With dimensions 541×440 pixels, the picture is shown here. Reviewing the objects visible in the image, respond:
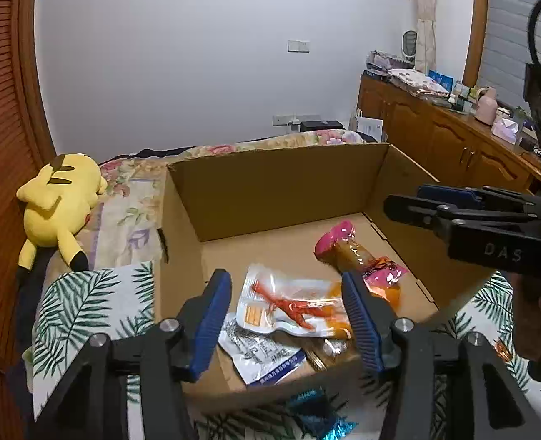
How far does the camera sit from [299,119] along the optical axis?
1.97 m

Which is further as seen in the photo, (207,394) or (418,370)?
(207,394)

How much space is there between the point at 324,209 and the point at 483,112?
1.49 m

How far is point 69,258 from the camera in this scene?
0.51 m

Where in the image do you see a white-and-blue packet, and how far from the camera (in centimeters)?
[261, 358], 21.6 centimeters

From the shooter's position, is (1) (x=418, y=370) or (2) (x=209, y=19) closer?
(1) (x=418, y=370)

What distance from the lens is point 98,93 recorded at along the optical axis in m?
1.32

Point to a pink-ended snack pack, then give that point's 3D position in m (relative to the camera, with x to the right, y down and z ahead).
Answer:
(352, 253), at (0.096, 0.040, 0.287)

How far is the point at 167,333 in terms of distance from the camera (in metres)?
0.07

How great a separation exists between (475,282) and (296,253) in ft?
0.74

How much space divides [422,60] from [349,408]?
6.843 feet

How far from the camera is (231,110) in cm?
175.3

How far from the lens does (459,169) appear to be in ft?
3.79

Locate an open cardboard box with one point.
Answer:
[290, 187]

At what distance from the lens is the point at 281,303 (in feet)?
0.78

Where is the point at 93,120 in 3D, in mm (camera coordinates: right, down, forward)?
(-1299, -693, 1427)

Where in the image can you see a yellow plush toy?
[58,199]

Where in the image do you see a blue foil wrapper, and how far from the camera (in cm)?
[323, 416], 17.6 cm

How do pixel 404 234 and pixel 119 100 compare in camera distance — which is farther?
pixel 119 100

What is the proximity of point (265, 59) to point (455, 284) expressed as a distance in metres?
1.81

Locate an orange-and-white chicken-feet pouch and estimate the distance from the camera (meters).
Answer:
(290,305), 0.233 meters

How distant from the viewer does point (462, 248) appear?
0.320 feet

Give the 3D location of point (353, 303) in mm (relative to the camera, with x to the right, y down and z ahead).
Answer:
(32, 34, 94)
